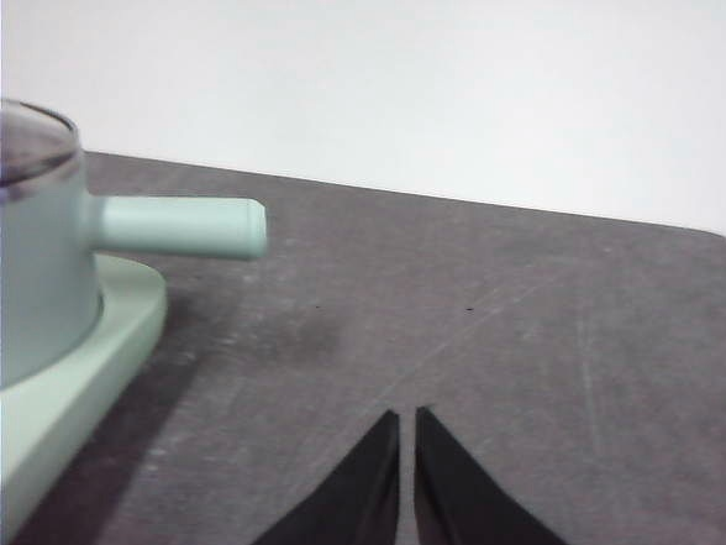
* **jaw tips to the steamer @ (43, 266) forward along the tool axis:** 12.3cm
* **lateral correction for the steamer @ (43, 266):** left
